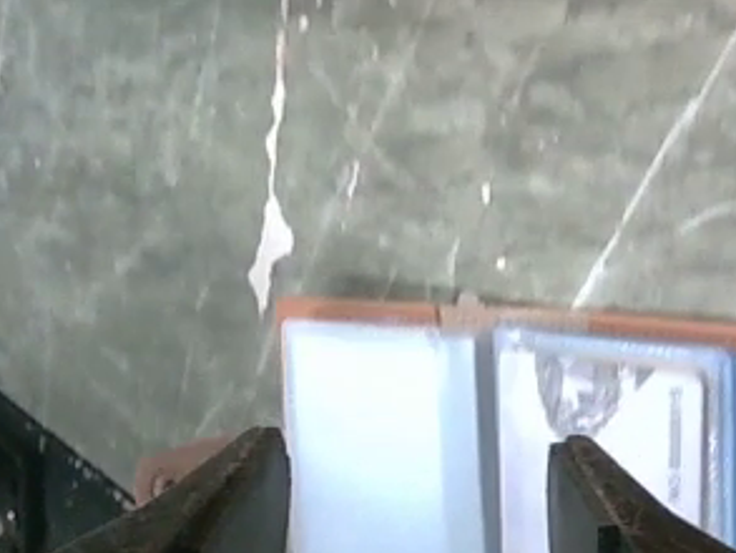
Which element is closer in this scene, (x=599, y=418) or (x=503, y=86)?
(x=599, y=418)

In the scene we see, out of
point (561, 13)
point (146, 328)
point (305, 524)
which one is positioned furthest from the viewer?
point (146, 328)

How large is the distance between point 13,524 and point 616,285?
13.48 inches

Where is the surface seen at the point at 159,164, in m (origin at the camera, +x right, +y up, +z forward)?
(-0.071, 0.038, 0.352)

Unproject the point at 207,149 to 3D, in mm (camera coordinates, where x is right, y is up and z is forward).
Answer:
(-52, 41, 330)

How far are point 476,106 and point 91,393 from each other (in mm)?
234

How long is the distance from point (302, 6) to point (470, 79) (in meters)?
0.067

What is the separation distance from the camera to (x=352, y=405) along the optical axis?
0.870ft

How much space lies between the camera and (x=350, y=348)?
265mm

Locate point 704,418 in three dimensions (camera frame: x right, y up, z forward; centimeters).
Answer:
(7.0, -3.0, 20.0)

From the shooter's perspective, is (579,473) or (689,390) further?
(689,390)

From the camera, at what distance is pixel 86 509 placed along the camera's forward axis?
42.7 cm

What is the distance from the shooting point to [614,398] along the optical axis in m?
0.214

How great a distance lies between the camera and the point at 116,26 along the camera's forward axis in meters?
0.360

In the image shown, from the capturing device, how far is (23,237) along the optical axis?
0.437m

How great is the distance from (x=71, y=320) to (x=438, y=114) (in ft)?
0.723

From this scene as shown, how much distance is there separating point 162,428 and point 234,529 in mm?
267

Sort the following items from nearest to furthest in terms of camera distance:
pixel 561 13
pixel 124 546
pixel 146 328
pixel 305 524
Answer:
pixel 124 546
pixel 561 13
pixel 305 524
pixel 146 328

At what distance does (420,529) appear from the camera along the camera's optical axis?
254 mm

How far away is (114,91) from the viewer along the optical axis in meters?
0.367

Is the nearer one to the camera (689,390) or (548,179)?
(689,390)

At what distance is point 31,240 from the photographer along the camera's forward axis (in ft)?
1.416

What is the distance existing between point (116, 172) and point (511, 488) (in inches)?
8.11
